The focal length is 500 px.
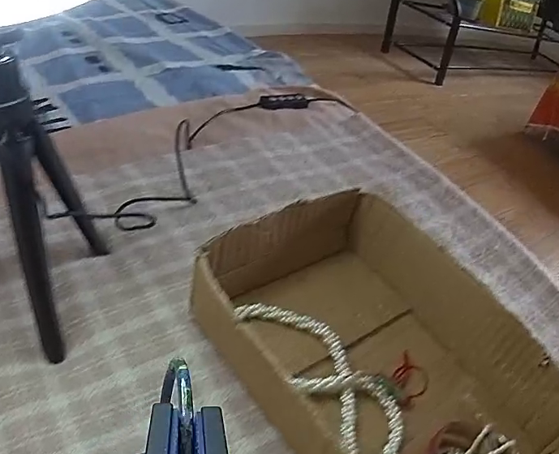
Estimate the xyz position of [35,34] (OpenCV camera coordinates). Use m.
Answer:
(-0.458, -0.399, 0.855)

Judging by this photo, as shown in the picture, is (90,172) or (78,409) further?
(90,172)

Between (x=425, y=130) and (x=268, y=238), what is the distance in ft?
4.14

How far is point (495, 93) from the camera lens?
6.419ft

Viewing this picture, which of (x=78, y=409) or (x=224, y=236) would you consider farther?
(x=224, y=236)

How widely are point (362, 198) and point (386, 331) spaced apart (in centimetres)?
10.8

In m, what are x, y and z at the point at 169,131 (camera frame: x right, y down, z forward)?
(-0.122, -0.111, 0.559)

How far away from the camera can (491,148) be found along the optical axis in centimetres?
150.0

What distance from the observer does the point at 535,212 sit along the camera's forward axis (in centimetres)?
125.6

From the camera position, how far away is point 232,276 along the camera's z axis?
0.36 meters

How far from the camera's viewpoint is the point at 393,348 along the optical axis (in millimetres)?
363

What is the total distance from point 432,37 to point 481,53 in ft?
0.94

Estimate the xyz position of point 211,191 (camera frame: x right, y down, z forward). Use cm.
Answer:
(-6.5, -3.5, 48.3)

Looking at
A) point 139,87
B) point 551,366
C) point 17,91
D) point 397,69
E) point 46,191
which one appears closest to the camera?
point 17,91

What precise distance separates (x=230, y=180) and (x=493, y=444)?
13.51 inches

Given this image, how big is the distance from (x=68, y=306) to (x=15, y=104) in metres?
0.16

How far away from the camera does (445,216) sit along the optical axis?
1.687 feet

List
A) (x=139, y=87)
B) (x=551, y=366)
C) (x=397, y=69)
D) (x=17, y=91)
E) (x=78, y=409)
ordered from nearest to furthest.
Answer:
(x=17, y=91) → (x=78, y=409) → (x=551, y=366) → (x=139, y=87) → (x=397, y=69)

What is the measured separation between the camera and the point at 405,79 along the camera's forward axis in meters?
1.81

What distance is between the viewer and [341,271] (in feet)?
1.35

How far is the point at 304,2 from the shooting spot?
1934 millimetres

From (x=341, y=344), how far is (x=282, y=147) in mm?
278
